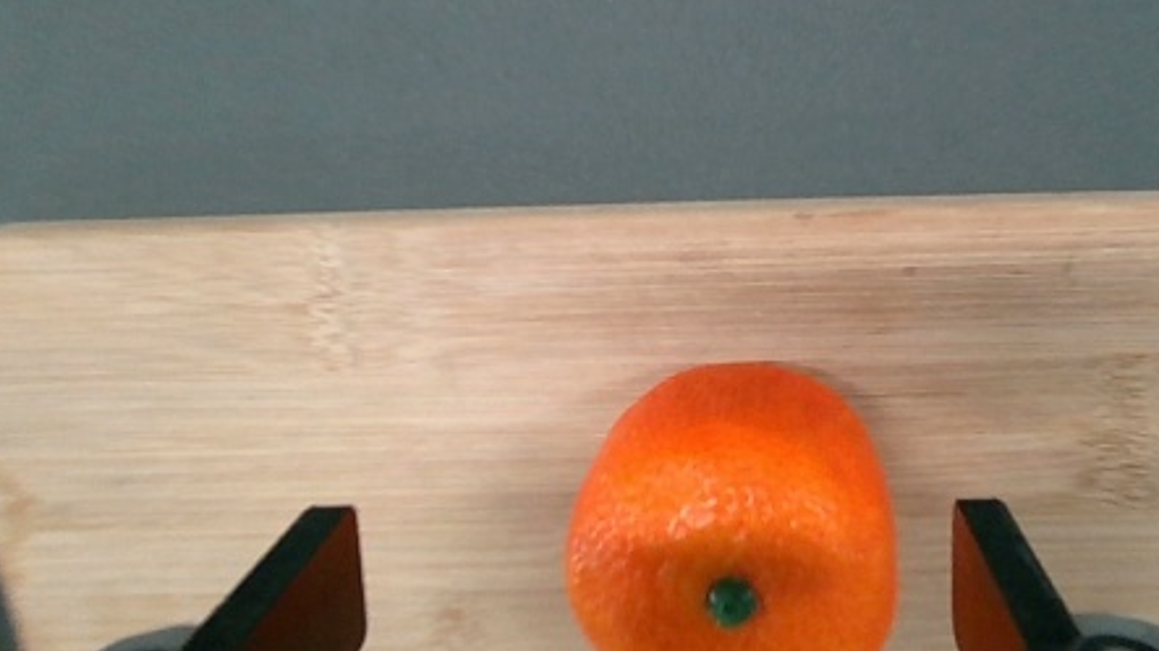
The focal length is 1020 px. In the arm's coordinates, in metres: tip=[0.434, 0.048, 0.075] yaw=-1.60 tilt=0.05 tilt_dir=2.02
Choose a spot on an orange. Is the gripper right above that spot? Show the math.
Orange: pixel (731, 547)
Where the gripper would land: (673, 515)
Offset right in the image ≈ 0.010 m
Offset up in the image ≈ -0.006 m
Image right, in the arm's axes = (cos(yaw), sin(yaw)) = (cos(-1.60), sin(-1.60)) = (-0.029, -1.000)
Image up, in the arm's axes = (-sin(yaw), cos(yaw)) = (1.000, -0.029)
Move = offset right * image right + offset up * image up = 0.010 * (-0.029, -1.000) + (-0.006) * (1.000, -0.029) = (-0.006, -0.010) m
Goal = tip + move = (0.434, 0.048) + (-0.006, -0.010) = (0.428, 0.038) m
Length of the move = sqrt((-0.006)^2 + (-0.010)^2) = 0.012 m
Lined up (within 0.02 m)? 0.012 < 0.02, so yes
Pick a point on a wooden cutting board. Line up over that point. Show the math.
Wooden cutting board: pixel (1139, 369)
Where the gripper would land: (673, 515)
Offset right in the image ≈ 0.102 m
Offset up in the image ≈ 0.011 m
Image right, in the arm's axes = (cos(yaw), sin(yaw)) = (cos(-1.60), sin(-1.60)) = (-0.029, -1.000)
Image up, in the arm's axes = (-sin(yaw), cos(yaw)) = (1.000, -0.029)
Move = offset right * image right + offset up * image up = 0.102 * (-0.029, -1.000) + 0.011 * (1.000, -0.029) = (0.008, -0.102) m
Goal = tip + move = (0.434, 0.048) + (0.008, -0.102) = (0.442, -0.054) m
Length of the move = sqrt(0.008^2 + (-0.102)^2) = 0.102 m
Lined up to begin with (within 0.02 m)? 0.102 >= 0.02, so no
